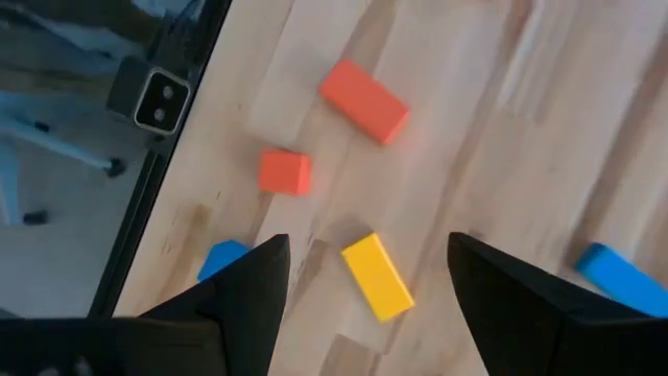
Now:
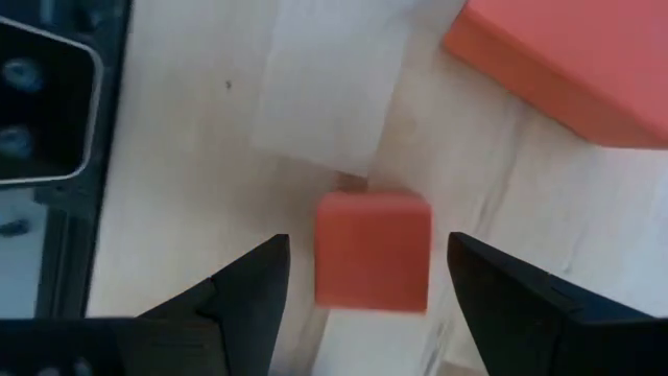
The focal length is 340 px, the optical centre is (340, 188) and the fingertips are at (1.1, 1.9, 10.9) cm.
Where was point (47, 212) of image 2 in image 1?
[147, 152]
